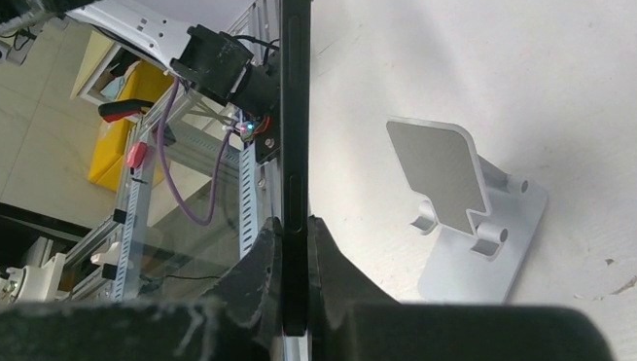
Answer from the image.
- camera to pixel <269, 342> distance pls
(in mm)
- approx. 46 millimetres
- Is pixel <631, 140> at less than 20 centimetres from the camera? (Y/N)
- N
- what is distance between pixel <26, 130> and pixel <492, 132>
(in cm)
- approx. 293 centimetres
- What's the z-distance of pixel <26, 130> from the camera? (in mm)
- approx. 2520 millimetres
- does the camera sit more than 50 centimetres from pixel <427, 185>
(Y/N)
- N
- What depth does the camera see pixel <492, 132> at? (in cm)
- approx. 36 centimetres
